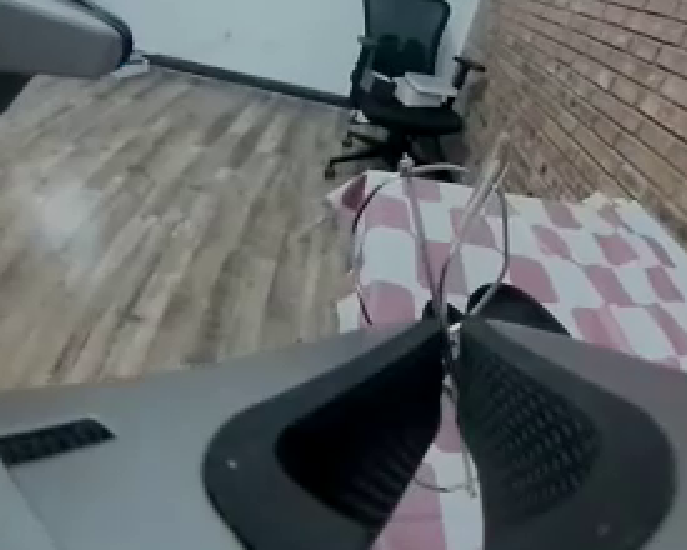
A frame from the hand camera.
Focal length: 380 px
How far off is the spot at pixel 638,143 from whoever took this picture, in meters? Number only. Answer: 0.658
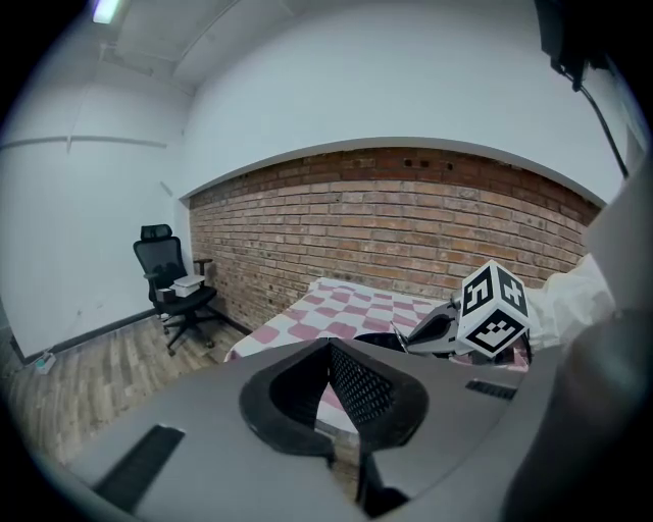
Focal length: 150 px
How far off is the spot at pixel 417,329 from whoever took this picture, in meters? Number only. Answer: 0.251
